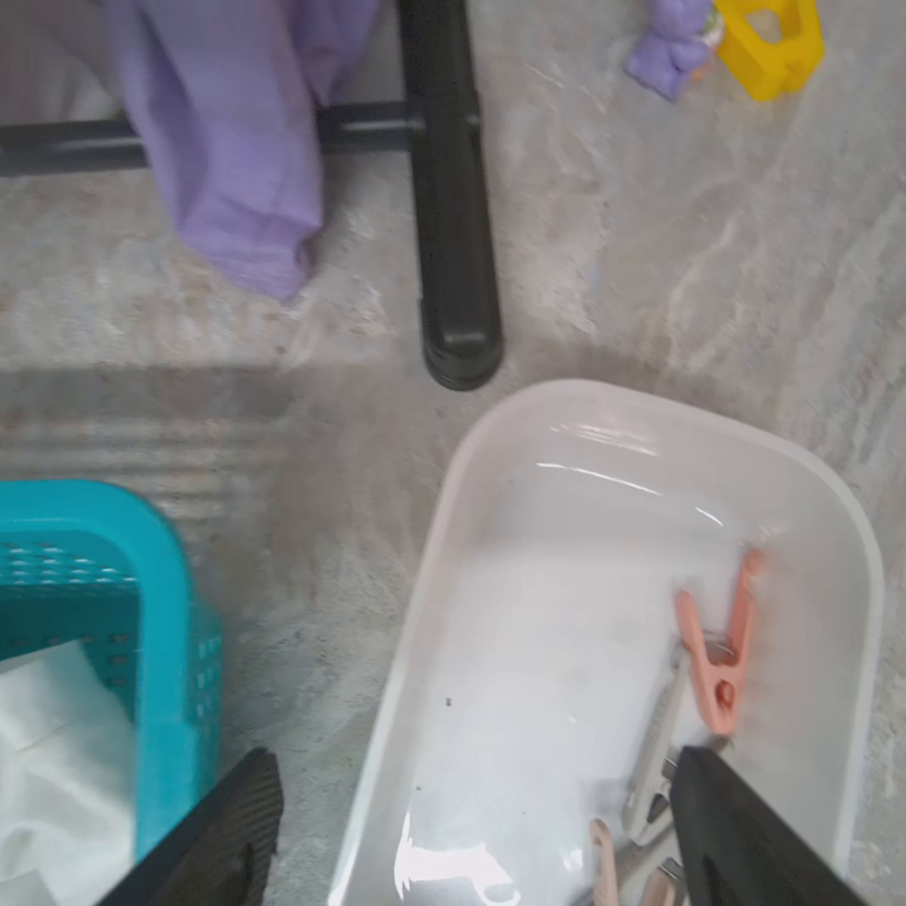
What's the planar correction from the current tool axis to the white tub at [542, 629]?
3.0 centimetres to the right, 7.8 centimetres down.
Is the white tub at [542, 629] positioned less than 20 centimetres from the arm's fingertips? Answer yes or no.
Yes.
